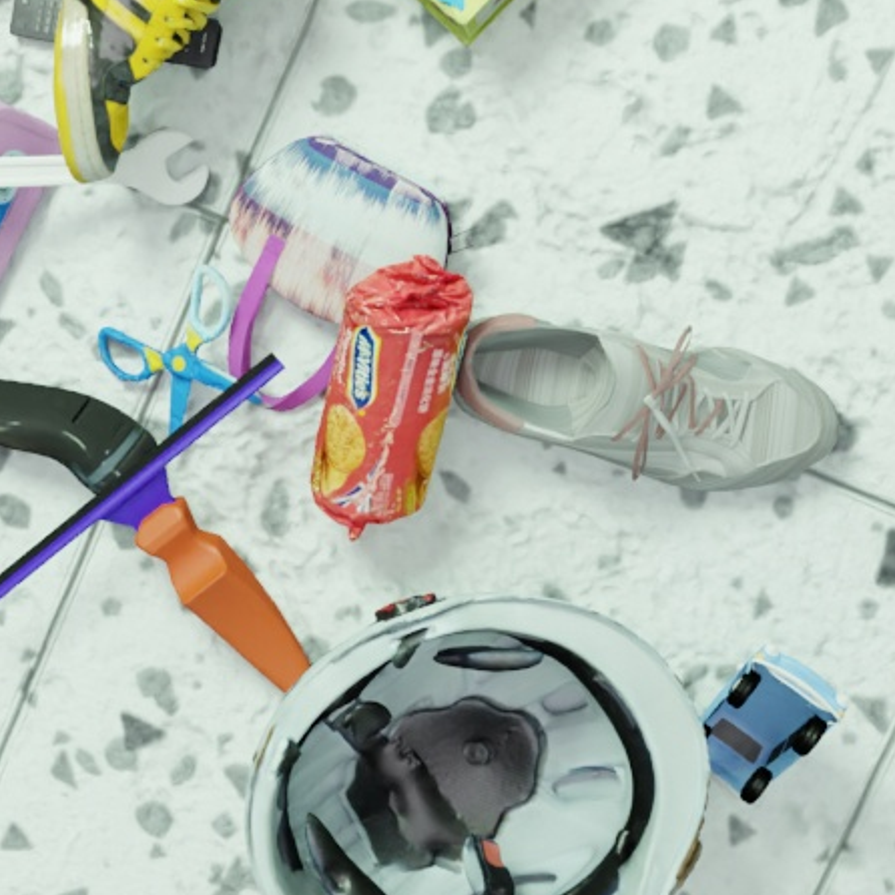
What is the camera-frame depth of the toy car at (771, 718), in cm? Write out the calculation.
Edges: (809, 669), (715, 776)
Actual size across the line of sight ≈ 8.2 cm
Size in pixels = √((809 − 715)² + (776 − 669)²) = 142 px
Focal length ≈ 1840 px
Distance from the camera = focal length × actual size / size in pixels = 1840 × 8.2 / 142 = 106.3 cm
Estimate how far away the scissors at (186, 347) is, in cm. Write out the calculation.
Edges: (112, 375), (229, 283)
Actual size across the line of sight ≈ 9.4 cm
Size in pixels = √((229 − 112)² + (375 − 283)²) = 149 px
Distance from the camera = focal length × actual size / size in pixels = 1840 × 9.4 / 149 = 116.1 cm
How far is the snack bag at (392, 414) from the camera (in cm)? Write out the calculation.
Edges: (422, 256), (352, 537)
Actual size across the line of sight ≈ 17.3 cm
Size in pixels = √((422 − 352)² + (537 − 256)²) = 290 px
Distance from the camera = focal length × actual size / size in pixels = 1840 × 17.3 / 290 = 109.8 cm
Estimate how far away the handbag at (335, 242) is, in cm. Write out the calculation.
Edges: (412, 181), (230, 370)
Actual size across the line of sight ≈ 16.2 cm
Size in pixels = √((412 − 230)² + (370 − 181)²) = 262 px
Distance from the camera = focal length × actual size / size in pixels = 1840 × 16.2 / 262 = 113.8 cm
